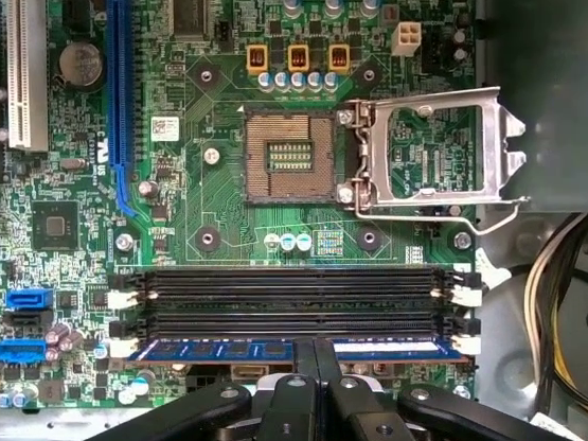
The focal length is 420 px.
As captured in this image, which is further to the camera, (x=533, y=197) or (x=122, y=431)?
(x=533, y=197)

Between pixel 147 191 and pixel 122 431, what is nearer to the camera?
pixel 122 431

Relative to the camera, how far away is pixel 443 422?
0.10m

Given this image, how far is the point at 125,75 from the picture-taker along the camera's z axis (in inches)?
7.19

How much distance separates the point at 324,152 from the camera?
0.19 metres

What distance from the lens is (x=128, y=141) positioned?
0.613ft

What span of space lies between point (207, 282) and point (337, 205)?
69 millimetres

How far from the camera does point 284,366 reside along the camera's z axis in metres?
0.18

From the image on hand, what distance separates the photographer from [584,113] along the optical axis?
137mm

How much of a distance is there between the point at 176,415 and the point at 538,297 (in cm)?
17.5

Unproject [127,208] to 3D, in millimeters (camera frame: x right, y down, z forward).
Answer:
(-72, -5, 180)

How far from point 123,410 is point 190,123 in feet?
0.47

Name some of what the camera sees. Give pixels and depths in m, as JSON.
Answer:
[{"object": "open processor socket", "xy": [289, 155], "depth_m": 0.193}, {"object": "ram", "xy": [219, 351], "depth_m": 0.178}]

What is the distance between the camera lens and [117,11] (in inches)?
7.20

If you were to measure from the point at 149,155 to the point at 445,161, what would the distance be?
0.450 feet

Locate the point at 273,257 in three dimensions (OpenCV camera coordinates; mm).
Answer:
(-9, 17, 195)

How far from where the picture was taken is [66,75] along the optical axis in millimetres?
187

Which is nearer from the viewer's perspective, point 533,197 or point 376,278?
point 533,197
